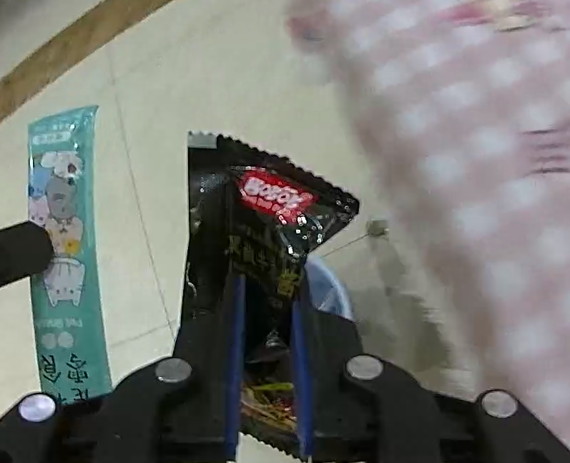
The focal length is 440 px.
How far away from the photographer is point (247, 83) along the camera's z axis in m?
1.103

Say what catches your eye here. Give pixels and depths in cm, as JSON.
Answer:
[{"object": "black wrapper", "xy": [268, 224], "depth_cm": 11.5}]

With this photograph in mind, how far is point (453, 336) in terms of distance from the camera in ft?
0.530

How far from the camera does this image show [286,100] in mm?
1051

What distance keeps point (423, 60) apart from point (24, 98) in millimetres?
1693

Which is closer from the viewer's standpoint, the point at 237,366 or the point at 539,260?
the point at 237,366

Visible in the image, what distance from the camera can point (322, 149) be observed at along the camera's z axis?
3.241 ft

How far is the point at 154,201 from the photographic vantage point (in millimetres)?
1090

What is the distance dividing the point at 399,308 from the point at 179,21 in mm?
1067

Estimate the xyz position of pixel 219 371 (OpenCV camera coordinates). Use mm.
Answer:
(-13, 28, 84)

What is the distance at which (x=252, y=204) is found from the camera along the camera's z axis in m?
0.118

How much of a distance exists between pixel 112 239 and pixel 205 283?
107.1 centimetres

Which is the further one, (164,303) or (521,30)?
(164,303)

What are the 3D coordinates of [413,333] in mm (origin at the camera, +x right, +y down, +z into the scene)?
(252, 204, 826)

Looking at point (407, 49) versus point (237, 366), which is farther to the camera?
point (407, 49)

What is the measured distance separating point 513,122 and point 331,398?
0.133 m

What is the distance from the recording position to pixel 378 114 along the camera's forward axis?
0.581 ft

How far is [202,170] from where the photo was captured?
123mm
